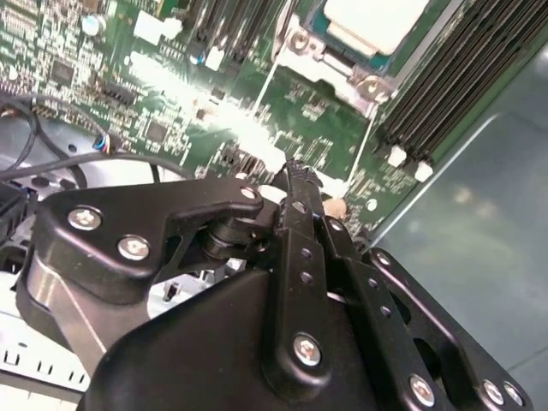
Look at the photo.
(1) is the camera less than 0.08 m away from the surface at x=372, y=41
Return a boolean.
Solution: False
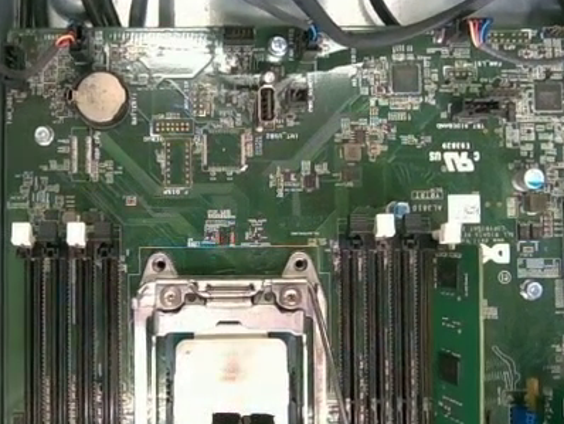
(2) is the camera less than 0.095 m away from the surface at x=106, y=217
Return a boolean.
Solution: False
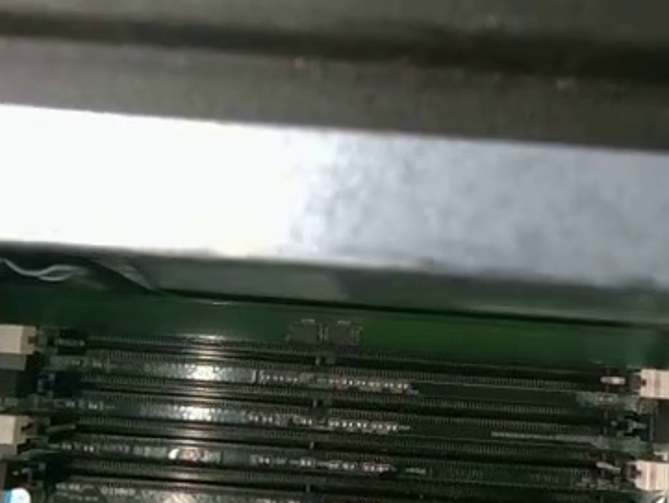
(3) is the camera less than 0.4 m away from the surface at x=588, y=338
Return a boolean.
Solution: True
